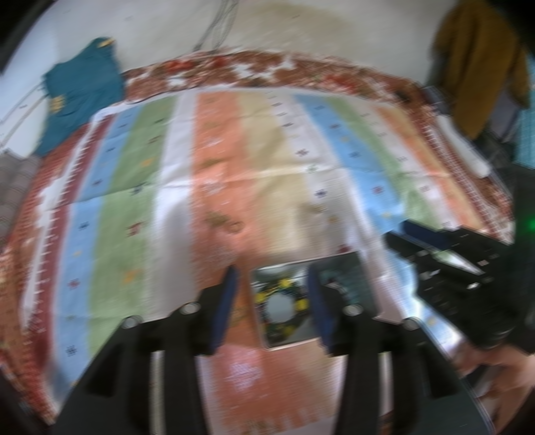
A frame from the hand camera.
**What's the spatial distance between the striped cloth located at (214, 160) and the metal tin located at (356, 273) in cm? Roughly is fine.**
32cm

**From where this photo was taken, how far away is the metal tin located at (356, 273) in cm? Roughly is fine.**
25cm

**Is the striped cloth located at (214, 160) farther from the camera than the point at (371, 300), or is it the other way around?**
the striped cloth located at (214, 160)

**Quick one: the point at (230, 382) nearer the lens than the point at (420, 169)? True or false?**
true

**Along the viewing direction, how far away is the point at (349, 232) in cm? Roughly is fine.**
33cm

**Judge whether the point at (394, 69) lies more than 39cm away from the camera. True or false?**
true

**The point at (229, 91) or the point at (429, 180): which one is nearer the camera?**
the point at (429, 180)

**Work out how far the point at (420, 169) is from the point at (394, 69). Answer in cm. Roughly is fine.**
84cm

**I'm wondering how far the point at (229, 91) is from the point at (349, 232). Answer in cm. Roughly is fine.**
57cm

